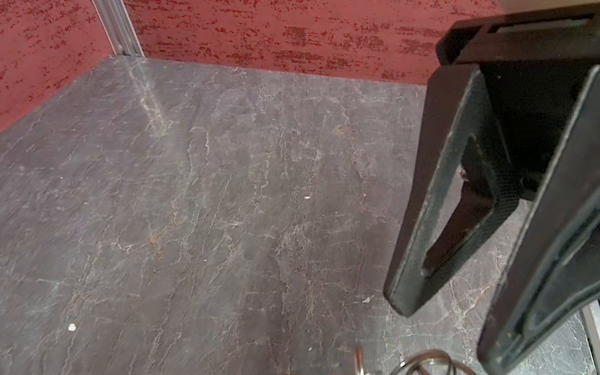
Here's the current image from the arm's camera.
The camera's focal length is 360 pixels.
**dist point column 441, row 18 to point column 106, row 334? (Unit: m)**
0.577

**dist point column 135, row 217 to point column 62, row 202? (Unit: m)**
0.091

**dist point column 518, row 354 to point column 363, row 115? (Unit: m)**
0.452

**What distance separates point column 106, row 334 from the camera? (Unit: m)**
0.322

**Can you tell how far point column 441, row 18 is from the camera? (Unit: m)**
0.556

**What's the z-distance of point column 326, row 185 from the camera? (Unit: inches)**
16.5

